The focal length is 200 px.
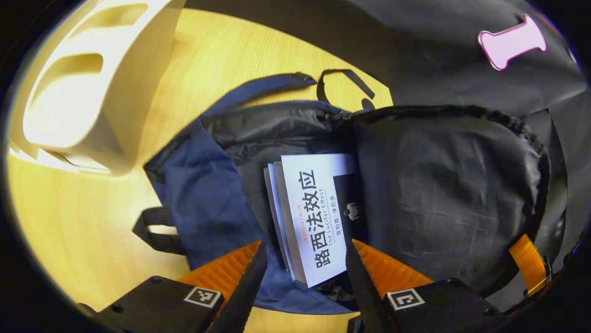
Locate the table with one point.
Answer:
(83, 231)

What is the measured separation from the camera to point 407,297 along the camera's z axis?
0.174ft

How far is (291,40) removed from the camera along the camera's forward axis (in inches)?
13.74

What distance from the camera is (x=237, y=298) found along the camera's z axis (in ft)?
0.222

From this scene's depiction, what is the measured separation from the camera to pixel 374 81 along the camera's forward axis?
1.475ft

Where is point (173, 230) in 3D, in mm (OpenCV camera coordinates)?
(-144, 83, 189)

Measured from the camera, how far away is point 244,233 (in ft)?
0.682

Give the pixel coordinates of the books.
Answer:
[314,213]

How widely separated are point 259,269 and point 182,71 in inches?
11.55

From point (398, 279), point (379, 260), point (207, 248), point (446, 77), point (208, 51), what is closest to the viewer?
point (398, 279)

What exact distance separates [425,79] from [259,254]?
513 mm

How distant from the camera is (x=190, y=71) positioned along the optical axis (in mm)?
229

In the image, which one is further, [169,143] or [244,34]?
[244,34]

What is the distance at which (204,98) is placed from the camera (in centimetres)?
23.8

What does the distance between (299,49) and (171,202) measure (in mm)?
397

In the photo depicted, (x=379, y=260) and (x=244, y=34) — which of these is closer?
(x=379, y=260)

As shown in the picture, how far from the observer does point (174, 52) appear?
0.215 meters

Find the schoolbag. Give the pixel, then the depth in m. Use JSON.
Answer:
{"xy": [195, 200], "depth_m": 0.193}

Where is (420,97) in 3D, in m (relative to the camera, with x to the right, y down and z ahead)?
(0.324, -0.208, 0.414)

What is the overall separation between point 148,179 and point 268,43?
34.0cm
